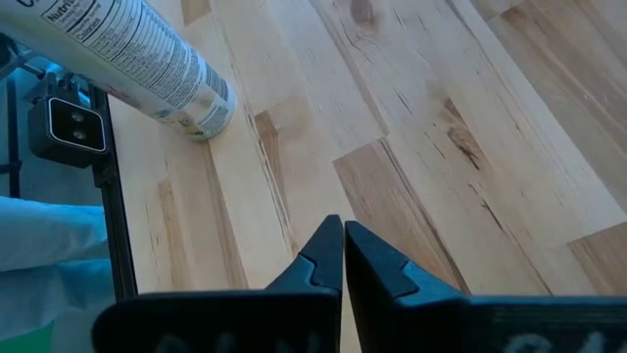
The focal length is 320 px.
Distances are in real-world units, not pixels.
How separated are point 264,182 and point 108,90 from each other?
112 mm

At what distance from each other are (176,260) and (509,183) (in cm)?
23.8

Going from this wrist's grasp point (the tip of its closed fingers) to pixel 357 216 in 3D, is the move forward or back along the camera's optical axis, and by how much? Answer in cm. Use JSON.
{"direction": "forward", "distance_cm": 10.0}

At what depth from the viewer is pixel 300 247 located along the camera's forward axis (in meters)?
0.217

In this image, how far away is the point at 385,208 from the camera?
205mm

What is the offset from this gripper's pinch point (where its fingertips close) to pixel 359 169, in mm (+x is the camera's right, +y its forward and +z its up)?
(16, 108, 23)

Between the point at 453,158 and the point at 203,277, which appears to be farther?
the point at 203,277

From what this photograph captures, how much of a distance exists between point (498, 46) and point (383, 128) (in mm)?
90

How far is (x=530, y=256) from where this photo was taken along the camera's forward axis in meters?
0.174

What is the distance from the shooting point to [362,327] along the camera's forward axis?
8.1 cm

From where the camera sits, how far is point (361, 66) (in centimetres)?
23.4

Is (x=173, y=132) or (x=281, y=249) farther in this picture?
(x=173, y=132)

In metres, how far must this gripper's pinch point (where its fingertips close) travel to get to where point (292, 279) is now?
0.048

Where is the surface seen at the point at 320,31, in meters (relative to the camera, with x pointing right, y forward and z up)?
(0.001, 0.253, 0.115)

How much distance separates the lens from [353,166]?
21.8cm

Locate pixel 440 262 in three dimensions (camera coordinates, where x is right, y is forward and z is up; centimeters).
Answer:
(7.1, 18.7, -5.1)

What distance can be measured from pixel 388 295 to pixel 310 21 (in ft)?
0.817

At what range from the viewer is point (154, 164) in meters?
0.276

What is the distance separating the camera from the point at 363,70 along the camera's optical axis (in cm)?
23.3

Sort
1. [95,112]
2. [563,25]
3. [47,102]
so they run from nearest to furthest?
[563,25] → [47,102] → [95,112]

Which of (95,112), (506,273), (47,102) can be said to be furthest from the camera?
(95,112)

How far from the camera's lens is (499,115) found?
7.72 inches

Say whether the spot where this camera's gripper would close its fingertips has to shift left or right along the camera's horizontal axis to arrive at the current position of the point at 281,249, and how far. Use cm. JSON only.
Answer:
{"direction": "left", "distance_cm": 3.7}

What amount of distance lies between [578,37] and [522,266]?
14.3 centimetres

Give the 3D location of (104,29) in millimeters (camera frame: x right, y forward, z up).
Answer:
(-107, 157, 73)

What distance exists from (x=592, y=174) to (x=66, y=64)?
28.4 cm

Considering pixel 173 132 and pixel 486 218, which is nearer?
pixel 486 218
